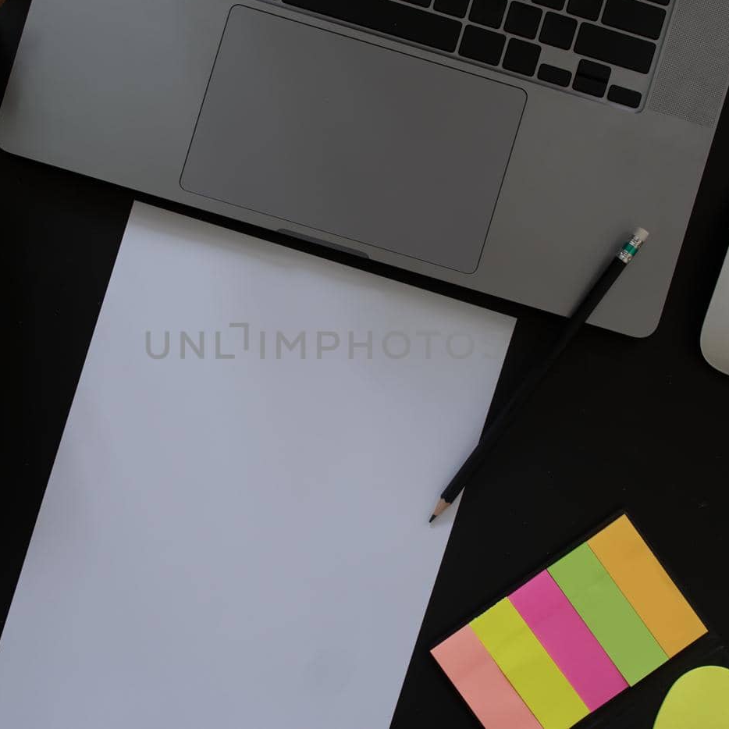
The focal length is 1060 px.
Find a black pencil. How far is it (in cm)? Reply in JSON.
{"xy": [540, 371], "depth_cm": 55.6}
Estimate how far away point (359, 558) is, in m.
0.564
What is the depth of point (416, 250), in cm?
54.8
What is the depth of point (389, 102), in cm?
54.4
